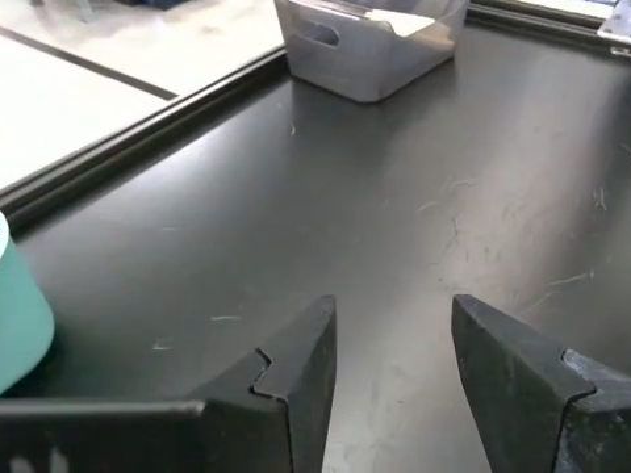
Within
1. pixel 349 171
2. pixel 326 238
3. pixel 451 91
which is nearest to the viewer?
pixel 326 238

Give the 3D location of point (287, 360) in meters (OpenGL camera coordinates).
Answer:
(-0.004, -0.020, -0.070)

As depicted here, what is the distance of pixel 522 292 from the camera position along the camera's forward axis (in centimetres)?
25.9

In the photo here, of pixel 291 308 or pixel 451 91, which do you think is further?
pixel 451 91

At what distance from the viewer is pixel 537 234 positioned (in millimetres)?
291

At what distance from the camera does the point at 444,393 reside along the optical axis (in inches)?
8.61

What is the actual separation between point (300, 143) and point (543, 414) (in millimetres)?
347

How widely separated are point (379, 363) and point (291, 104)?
0.960 feet

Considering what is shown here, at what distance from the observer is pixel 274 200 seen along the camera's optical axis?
33.6cm

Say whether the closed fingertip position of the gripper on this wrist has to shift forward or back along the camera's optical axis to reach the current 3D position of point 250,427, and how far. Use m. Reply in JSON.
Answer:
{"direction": "back", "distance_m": 0.063}

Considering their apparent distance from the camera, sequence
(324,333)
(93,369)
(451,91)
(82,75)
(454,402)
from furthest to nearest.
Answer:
(82,75), (451,91), (93,369), (454,402), (324,333)

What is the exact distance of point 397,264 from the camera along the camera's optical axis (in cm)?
28.2

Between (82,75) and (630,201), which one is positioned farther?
(82,75)

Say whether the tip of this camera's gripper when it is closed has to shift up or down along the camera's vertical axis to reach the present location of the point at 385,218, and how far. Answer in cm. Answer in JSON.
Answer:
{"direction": "up", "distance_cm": 3.3}

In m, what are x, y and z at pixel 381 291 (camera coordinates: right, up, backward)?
(0.043, -0.035, -0.269)

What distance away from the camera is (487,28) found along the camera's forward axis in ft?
1.80

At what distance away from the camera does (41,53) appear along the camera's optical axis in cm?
262.6

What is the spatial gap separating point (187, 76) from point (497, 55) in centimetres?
211.6

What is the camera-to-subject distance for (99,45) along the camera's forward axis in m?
2.67

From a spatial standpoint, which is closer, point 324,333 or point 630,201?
point 324,333

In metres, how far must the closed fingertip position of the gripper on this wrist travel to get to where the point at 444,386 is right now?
0.14

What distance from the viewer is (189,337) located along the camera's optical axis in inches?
10.12

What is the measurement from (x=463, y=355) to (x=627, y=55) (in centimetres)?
56.3

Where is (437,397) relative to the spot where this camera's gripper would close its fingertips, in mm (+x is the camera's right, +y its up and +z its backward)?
(43, -65, -110)

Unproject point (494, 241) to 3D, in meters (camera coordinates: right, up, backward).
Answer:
(0.127, -0.003, -0.290)

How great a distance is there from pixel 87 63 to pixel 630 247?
2844 mm

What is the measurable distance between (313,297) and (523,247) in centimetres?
15.0
